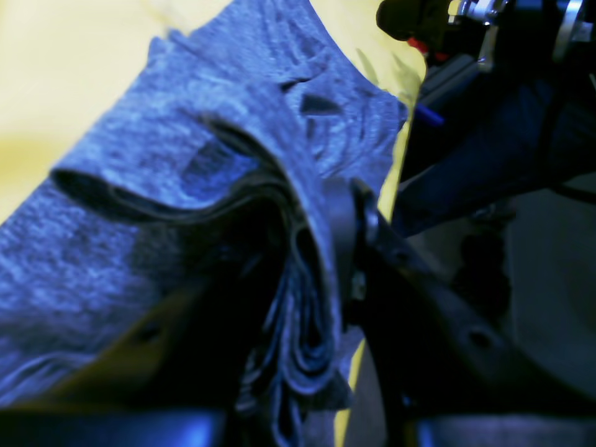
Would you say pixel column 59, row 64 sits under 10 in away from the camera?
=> Yes
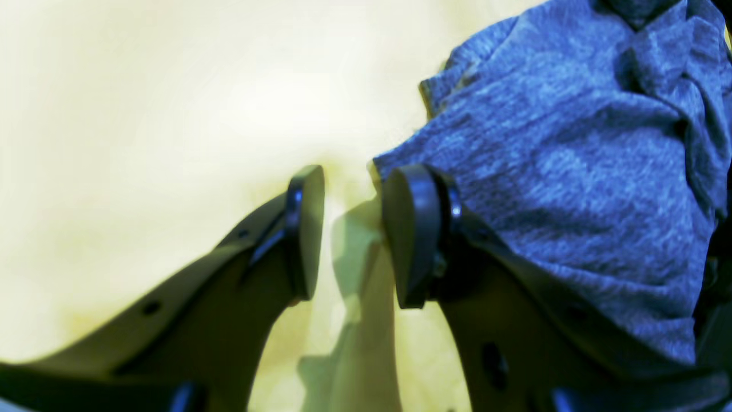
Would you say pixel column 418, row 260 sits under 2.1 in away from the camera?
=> No
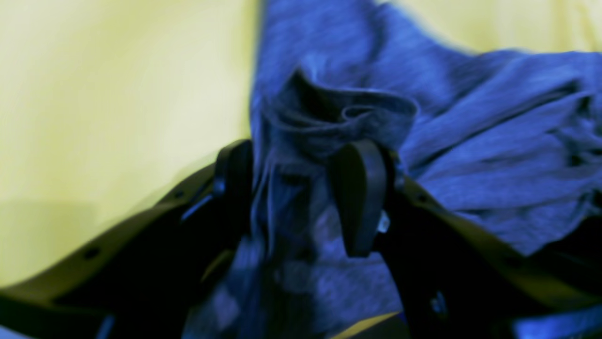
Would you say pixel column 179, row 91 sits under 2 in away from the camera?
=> No
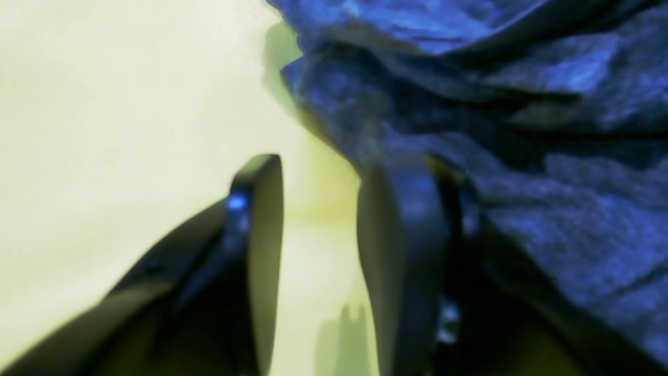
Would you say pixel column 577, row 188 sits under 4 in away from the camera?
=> No
